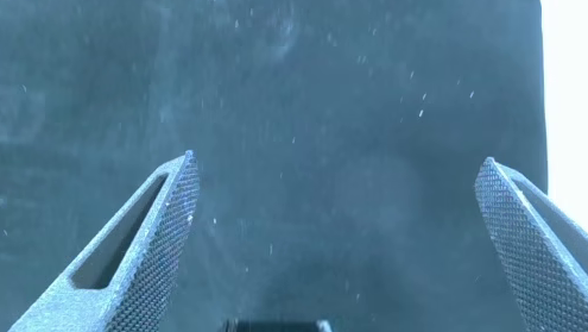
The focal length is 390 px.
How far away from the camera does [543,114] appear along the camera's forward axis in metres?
0.35

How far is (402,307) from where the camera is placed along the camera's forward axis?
0.31 m

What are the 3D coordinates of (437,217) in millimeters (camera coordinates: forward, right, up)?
(322, 123, -44)

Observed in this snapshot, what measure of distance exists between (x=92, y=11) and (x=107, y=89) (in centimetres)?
7.2

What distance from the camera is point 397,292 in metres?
0.31

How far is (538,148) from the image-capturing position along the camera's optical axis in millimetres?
341

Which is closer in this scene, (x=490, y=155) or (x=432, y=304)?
(x=432, y=304)

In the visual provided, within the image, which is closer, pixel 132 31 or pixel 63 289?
pixel 63 289

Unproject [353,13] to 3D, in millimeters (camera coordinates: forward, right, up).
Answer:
(356, 54, 137)

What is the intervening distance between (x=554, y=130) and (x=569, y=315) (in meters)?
0.33

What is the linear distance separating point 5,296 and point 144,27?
239 mm

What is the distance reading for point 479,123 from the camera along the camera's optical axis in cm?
34.1

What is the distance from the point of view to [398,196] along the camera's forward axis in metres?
0.32

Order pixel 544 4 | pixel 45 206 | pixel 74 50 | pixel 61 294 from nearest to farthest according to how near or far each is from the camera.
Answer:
pixel 61 294, pixel 45 206, pixel 74 50, pixel 544 4

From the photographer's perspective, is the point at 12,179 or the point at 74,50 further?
the point at 74,50

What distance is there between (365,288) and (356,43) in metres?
0.21

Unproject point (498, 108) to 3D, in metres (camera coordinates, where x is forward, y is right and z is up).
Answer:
(0.345, 0.186, 0.052)

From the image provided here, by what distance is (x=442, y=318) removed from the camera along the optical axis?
307mm

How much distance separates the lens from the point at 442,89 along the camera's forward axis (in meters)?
0.34

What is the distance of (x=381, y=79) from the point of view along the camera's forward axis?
0.34 metres

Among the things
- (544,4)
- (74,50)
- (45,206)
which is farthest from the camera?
(544,4)

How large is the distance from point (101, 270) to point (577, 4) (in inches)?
18.60

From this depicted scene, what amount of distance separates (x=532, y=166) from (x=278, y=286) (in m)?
0.25
